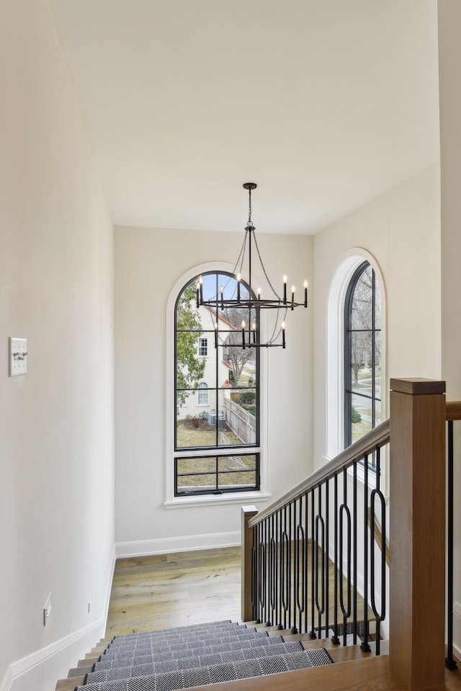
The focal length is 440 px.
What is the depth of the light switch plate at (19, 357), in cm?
122.9
